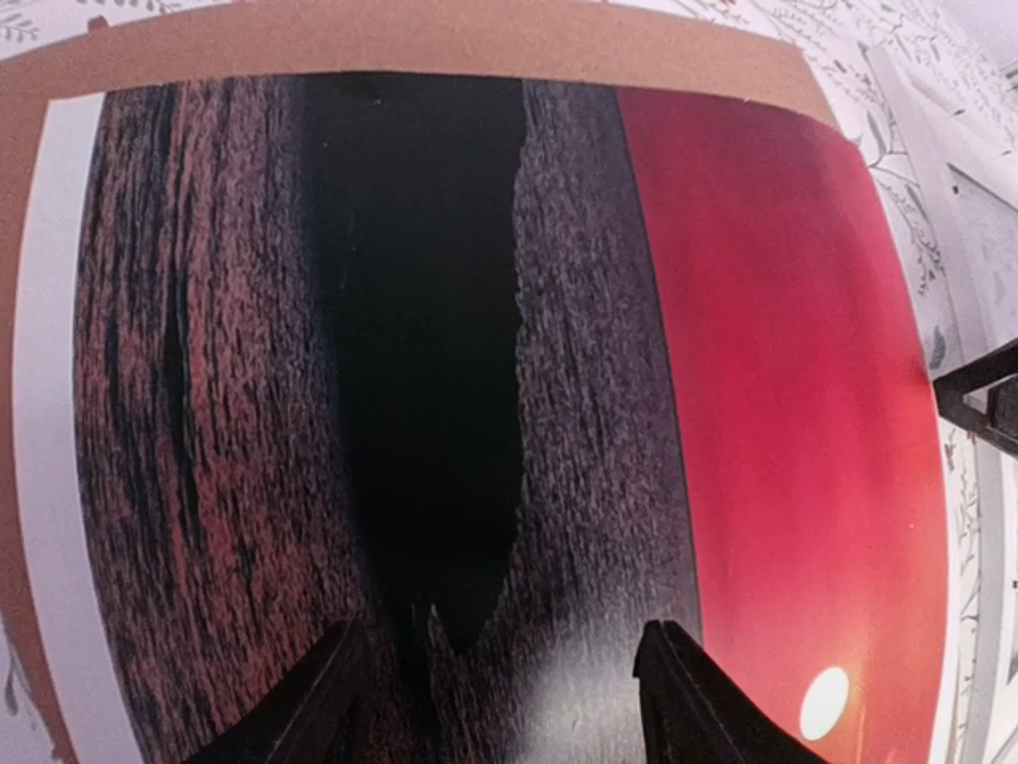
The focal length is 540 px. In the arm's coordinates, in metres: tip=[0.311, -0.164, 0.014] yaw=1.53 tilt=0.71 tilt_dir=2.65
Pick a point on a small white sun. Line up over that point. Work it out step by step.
Small white sun: at (824, 701)
Going straight down, the gripper lands at: (486, 632)
Offset right in the picture ≈ 0.115 m
Offset up in the picture ≈ -0.047 m
Picture right, in the arm's axes = (cos(yaw), sin(yaw)) = (cos(1.53), sin(1.53)) = (0.041, 0.999)
Picture up, in the arm's axes = (-sin(yaw), cos(yaw)) = (-0.999, 0.041)
Move = offset right * picture right + offset up * picture up = 0.115 * (0.041, 0.999) + (-0.047) * (-0.999, 0.041) = (0.052, 0.113) m
New position = tip + move = (0.311, -0.164) + (0.052, 0.113) = (0.363, -0.051) m
Length of the move = sqrt(0.052^2 + 0.113^2) = 0.124 m
Lined up already (within 0.02 m)? 0.124 >= 0.02, so no
